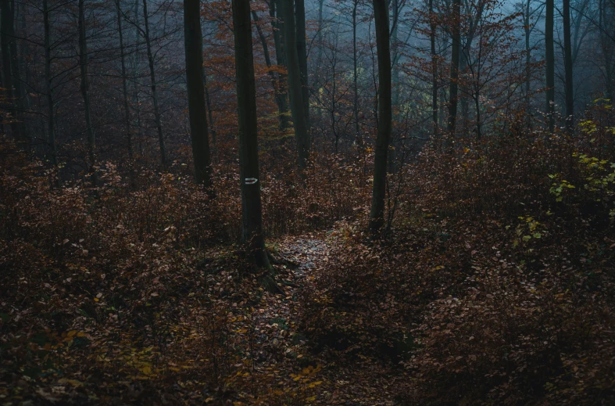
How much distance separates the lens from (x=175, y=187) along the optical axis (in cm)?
878

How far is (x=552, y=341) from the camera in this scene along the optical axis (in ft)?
11.7

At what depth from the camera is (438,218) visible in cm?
856

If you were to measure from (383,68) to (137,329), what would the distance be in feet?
18.3

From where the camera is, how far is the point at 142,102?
20.9 metres

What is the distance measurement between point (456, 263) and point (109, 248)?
512 centimetres

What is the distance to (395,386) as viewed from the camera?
4.38m

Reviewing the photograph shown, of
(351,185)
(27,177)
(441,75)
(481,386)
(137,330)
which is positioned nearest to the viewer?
(481,386)

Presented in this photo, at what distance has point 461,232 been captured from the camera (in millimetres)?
7508

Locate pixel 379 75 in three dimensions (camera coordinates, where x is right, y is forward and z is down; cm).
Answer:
(127, 743, -225)

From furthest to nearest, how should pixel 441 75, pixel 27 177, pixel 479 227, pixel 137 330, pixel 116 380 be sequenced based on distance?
pixel 441 75 > pixel 27 177 > pixel 479 227 > pixel 137 330 > pixel 116 380

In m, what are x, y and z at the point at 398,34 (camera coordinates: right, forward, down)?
(9.85, 45.75, -18.26)

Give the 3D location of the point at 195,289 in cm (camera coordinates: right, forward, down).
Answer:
(-140, 529, 109)

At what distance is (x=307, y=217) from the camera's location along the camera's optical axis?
9.89 meters

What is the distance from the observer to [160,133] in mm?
14453

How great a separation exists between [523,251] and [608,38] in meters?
22.4

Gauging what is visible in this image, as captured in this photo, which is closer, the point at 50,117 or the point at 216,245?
the point at 216,245

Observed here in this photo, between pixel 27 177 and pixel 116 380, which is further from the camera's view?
pixel 27 177

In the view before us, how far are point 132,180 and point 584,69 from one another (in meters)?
39.6

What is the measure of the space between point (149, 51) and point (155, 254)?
34.0ft

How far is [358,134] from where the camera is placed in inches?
595

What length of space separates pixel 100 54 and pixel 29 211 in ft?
30.8

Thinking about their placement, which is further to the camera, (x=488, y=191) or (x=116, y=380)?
(x=488, y=191)
